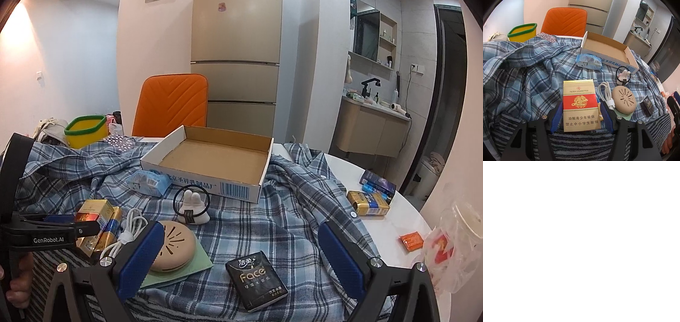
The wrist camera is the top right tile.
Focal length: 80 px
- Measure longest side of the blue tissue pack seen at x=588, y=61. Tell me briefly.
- Around 7.6 cm, longest side.
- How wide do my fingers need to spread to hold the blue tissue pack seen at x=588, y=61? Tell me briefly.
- The blue tissue pack seen at x=588, y=61: about 4.2 cm.
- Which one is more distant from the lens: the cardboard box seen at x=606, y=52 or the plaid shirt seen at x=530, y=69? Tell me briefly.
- The cardboard box is more distant.
